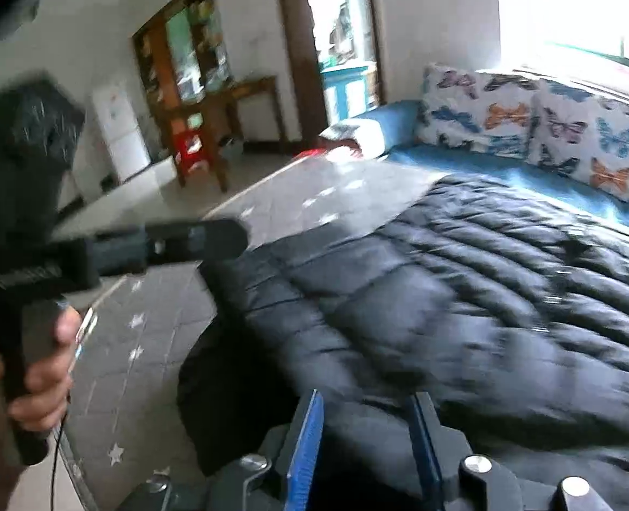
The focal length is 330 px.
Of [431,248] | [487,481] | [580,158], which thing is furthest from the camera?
[580,158]

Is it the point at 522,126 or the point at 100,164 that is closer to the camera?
the point at 522,126

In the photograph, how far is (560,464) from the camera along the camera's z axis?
3.98 inches

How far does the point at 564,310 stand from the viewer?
21.1 cm

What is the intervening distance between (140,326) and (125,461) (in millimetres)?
185

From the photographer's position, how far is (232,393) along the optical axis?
0.207m

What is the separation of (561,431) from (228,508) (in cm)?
15.9

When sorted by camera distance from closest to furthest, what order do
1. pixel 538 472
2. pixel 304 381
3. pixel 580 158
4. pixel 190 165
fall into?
pixel 538 472 < pixel 304 381 < pixel 580 158 < pixel 190 165

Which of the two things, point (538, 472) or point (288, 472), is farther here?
point (538, 472)

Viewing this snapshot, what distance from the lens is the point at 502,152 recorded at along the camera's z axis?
1.308 m

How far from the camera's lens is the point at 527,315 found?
214 mm

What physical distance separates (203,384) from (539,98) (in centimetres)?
160.4

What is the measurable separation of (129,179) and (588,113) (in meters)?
3.836

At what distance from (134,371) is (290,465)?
0.325 m

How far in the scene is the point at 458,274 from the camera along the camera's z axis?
0.266m

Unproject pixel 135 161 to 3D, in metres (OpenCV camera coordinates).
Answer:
(-1.945, -1.066, 3.098)

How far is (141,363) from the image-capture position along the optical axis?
32.6 cm

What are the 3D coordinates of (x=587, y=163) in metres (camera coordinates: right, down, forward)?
(1.152, -0.470, 1.034)

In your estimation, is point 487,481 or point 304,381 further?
point 304,381

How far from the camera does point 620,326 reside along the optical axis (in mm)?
176

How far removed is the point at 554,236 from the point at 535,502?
327 millimetres

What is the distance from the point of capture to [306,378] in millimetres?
168

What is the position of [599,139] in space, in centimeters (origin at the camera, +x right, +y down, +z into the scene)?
(118.2, -57.7, 96.3)
